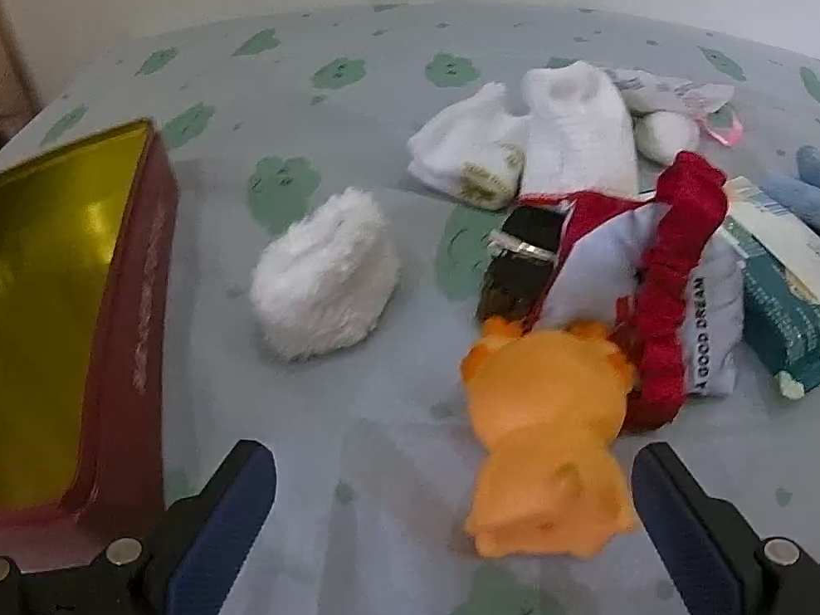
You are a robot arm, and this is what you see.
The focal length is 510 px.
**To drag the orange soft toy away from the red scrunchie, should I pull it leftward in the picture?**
Yes.

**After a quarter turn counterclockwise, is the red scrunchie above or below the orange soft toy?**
Above.

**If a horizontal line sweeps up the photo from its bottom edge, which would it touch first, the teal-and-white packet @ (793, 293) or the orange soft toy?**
The orange soft toy.

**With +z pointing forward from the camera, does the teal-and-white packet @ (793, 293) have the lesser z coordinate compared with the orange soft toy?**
No.

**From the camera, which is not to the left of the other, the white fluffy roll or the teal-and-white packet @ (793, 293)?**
The teal-and-white packet.

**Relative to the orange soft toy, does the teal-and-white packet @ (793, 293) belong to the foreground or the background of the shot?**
The background.

